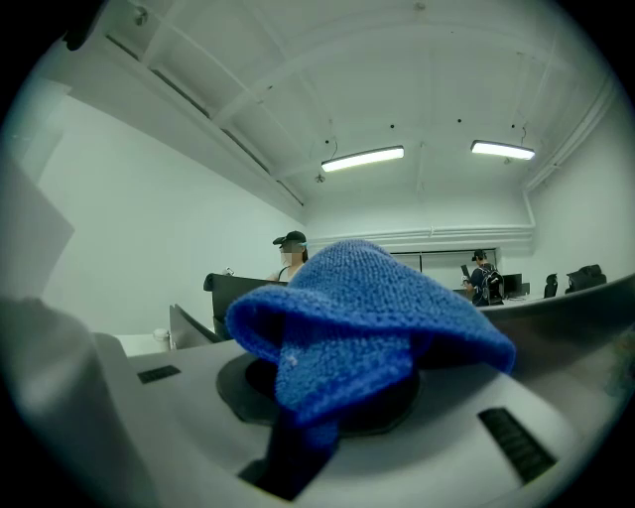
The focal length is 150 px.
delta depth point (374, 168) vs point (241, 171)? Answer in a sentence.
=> Subtracting the depth of point (241, 171) from that of point (374, 168) gives 0.37 m.
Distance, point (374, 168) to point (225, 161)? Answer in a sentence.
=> Point (225, 161) lies at a distance from point (374, 168) of about 2.61 m.
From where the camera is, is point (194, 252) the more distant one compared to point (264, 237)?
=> no
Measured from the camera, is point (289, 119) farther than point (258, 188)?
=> no
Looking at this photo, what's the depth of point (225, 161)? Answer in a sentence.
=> The camera is separated from point (225, 161) by 1.90 m.
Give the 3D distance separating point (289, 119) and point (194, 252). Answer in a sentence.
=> Taking depth into account, point (289, 119) and point (194, 252) are 2.22 m apart.
